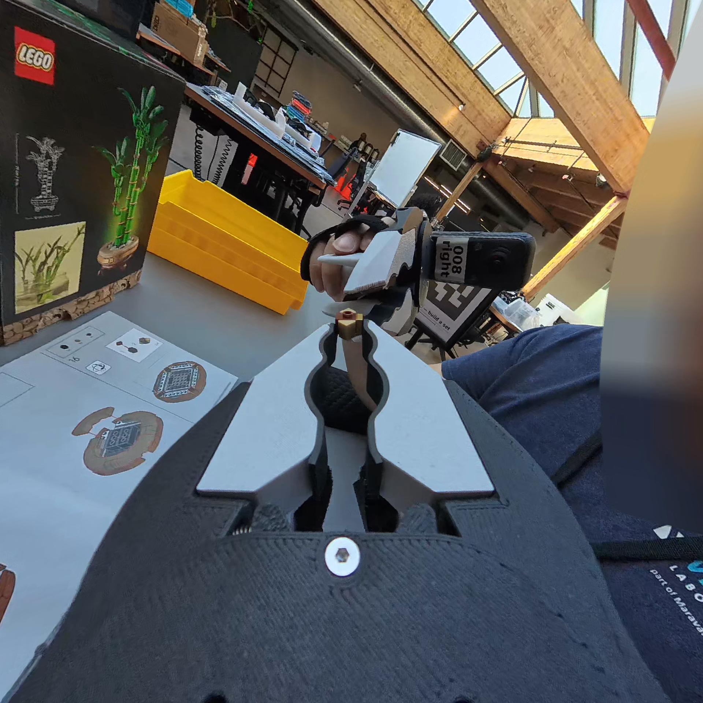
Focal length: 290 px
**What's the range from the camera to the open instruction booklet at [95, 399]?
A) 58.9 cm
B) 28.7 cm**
B

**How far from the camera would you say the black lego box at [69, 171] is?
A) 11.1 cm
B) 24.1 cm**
B

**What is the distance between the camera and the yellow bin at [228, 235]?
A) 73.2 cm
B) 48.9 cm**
B

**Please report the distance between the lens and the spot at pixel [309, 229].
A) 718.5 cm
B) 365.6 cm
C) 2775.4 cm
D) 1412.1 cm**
B

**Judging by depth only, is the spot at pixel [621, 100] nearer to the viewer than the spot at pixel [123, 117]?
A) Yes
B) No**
B

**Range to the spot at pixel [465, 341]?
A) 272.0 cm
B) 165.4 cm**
A

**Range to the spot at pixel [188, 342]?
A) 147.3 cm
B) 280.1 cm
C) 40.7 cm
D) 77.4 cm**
C

